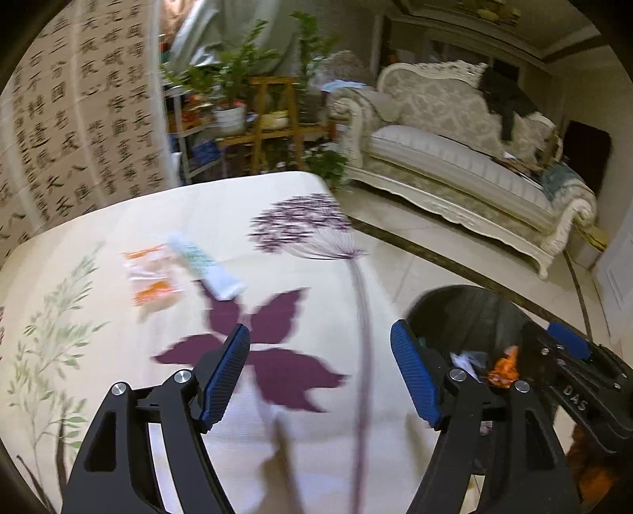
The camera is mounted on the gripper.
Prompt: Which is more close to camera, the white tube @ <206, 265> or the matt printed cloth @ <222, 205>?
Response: the white tube

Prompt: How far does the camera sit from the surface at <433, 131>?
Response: 152 cm

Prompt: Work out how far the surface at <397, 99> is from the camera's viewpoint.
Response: 155 cm

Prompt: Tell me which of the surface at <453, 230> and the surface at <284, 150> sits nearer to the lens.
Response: the surface at <284, 150>

